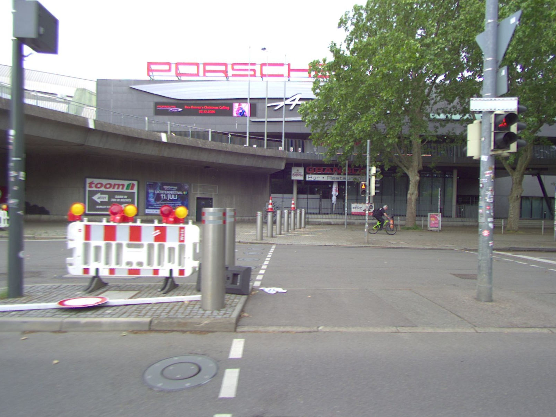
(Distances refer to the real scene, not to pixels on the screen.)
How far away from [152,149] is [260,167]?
400 inches

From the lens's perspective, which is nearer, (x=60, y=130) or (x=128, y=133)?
(x=60, y=130)

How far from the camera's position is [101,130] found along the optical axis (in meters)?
22.0

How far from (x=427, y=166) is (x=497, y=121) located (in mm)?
30193

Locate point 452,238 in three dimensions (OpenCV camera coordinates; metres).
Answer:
(9.02, 1.50, 17.47)

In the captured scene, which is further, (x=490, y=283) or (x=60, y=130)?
(x=60, y=130)

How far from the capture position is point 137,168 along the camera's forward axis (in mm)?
28082

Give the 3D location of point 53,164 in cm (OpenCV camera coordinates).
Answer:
(-1670, -314, 2577)

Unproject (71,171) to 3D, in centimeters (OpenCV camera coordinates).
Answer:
(-1546, -269, 2588)

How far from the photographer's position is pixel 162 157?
92.1ft

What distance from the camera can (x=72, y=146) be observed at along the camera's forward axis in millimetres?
24099

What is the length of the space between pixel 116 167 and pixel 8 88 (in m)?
24.3

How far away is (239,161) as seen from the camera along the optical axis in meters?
28.6

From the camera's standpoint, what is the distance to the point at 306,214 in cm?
3064

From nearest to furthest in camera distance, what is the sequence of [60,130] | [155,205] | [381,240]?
[381,240]
[60,130]
[155,205]

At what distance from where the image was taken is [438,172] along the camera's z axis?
34511mm

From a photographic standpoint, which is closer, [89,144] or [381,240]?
[381,240]

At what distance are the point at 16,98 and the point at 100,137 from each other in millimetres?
19309

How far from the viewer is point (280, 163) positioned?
29969mm

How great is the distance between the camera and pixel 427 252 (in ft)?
39.1

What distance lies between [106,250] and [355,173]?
25152 millimetres

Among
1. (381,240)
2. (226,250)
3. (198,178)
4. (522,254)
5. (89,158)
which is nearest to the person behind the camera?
(226,250)

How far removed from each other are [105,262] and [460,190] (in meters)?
44.6
